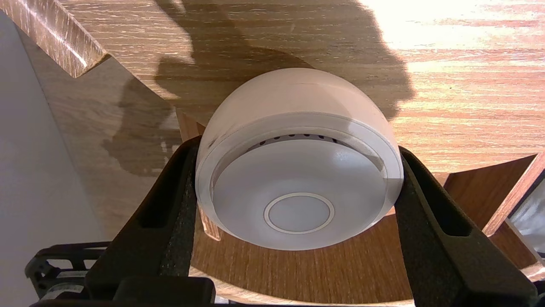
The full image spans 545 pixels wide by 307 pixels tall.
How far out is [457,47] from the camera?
12.7 cm

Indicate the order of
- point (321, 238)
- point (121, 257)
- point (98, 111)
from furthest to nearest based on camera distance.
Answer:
point (98, 111) > point (321, 238) > point (121, 257)

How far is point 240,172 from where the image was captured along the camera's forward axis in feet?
0.322

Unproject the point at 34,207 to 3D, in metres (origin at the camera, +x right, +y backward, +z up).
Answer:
(-0.686, -0.790, -0.145)

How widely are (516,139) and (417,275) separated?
0.119 meters

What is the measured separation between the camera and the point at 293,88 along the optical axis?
99 millimetres

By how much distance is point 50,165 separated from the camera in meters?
0.832

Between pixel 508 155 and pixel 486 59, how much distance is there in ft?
0.217

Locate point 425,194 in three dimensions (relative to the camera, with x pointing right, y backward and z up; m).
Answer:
(0.055, -0.098, -0.013)

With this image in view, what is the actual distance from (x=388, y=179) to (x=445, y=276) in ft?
0.122

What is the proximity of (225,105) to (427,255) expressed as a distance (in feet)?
0.287

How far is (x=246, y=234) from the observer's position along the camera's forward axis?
0.121 m

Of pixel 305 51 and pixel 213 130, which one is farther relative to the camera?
pixel 305 51

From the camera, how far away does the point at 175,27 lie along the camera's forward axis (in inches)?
4.85

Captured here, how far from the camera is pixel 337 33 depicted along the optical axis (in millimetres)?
124

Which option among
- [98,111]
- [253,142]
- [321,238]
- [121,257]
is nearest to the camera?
[121,257]

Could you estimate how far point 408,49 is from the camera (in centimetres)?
12.8

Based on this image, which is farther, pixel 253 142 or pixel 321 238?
pixel 321 238

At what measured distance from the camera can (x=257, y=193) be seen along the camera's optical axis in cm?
10.4

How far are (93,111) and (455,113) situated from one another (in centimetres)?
92.7

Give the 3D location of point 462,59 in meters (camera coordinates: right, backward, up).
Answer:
(0.090, -0.130, 0.046)

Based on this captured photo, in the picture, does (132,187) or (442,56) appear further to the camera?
(132,187)

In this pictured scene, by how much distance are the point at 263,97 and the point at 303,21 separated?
0.047 m
